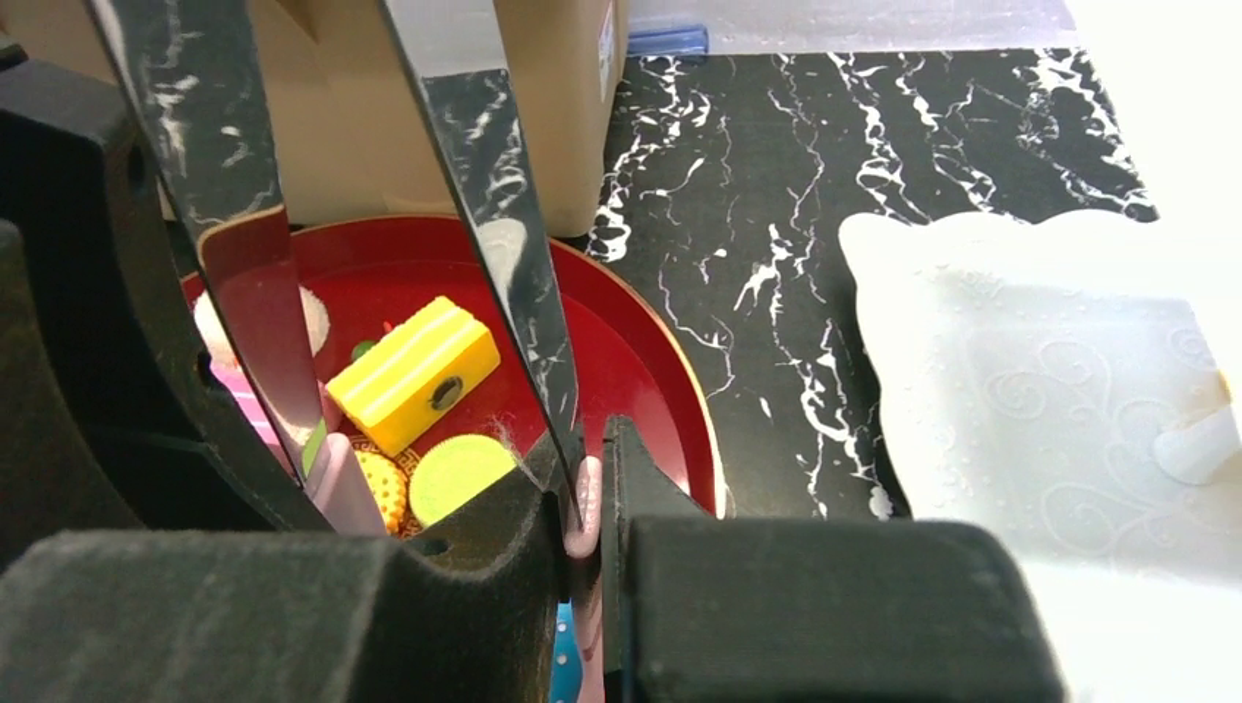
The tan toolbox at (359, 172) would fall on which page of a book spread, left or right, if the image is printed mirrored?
Right

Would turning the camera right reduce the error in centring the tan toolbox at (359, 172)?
No

